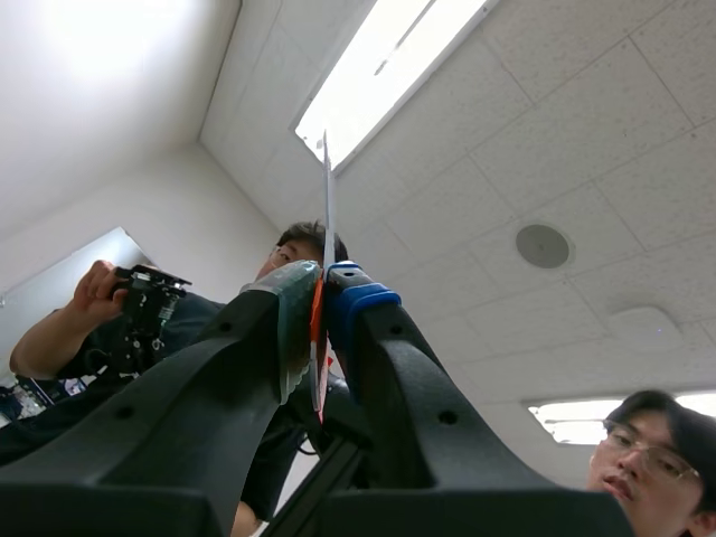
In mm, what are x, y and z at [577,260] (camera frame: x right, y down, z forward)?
(719, -20, 1468)

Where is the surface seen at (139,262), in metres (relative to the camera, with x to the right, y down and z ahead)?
(-1.225, -0.020, 2.358)

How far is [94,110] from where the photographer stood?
5.362ft

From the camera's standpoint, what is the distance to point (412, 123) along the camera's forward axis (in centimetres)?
154.6

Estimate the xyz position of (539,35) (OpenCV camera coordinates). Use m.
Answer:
(0.455, -0.601, 1.125)

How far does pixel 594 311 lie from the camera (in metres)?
1.553

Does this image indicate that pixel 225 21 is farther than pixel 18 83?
Yes

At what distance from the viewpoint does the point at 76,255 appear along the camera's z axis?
2.072m

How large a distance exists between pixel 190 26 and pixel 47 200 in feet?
3.360

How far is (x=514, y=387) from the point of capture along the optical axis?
2121 millimetres

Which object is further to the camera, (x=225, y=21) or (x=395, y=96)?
(x=225, y=21)

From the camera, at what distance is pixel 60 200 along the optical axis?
1991 millimetres

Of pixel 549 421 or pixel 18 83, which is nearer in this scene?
pixel 18 83

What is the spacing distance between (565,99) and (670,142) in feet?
0.930

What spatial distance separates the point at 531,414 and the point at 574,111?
154.3 centimetres

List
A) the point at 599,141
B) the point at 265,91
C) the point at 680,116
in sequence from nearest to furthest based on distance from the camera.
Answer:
the point at 680,116 → the point at 599,141 → the point at 265,91

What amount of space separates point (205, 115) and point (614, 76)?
1.936m

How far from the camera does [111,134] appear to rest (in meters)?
1.845

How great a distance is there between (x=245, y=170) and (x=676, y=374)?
7.123 ft

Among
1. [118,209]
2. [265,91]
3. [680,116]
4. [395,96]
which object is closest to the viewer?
[680,116]

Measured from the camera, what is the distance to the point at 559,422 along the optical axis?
2045 mm

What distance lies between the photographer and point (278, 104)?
75.88 inches

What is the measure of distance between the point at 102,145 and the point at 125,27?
0.648m
